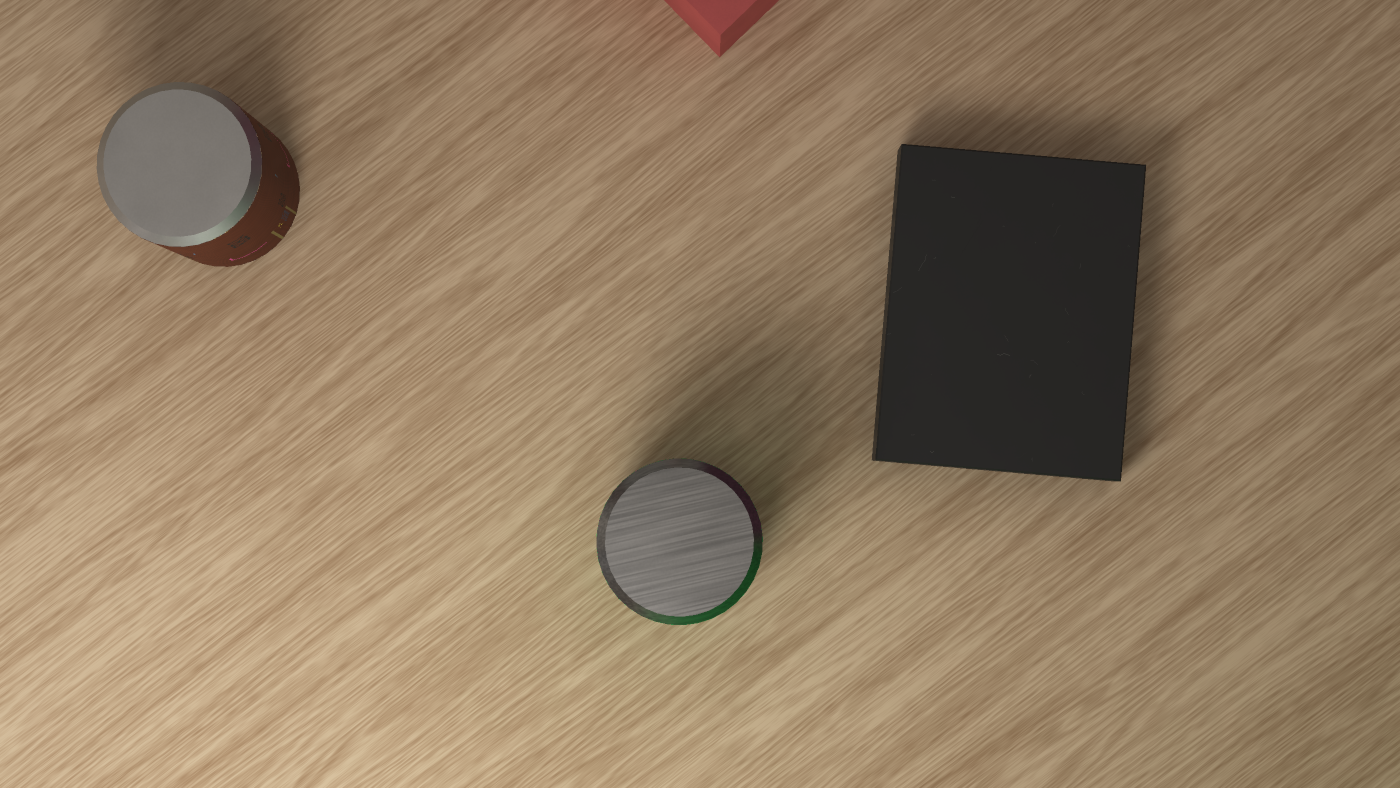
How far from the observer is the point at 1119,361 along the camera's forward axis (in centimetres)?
115.7

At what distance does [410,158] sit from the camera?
118.8cm

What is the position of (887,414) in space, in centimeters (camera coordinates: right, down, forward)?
(9.0, 1.0, 115.6)

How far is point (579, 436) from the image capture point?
3.880 feet

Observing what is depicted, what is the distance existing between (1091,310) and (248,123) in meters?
0.41

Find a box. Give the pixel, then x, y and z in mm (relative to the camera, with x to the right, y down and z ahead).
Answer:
(1009, 312), at (148, -39, 1158)

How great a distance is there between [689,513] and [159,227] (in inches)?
10.55

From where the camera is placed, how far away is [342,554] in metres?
1.18

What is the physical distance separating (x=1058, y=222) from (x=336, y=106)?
0.36 metres

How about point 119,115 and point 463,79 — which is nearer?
point 119,115

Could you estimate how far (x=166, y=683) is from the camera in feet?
3.87

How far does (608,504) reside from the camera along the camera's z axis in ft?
3.52

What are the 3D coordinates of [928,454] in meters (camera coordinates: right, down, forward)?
(0.109, 0.029, 1.156)

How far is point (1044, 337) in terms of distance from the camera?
45.57 inches

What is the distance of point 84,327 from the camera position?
1185 mm

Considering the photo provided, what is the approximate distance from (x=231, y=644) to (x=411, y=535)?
0.336 ft

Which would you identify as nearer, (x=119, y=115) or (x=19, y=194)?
(x=119, y=115)
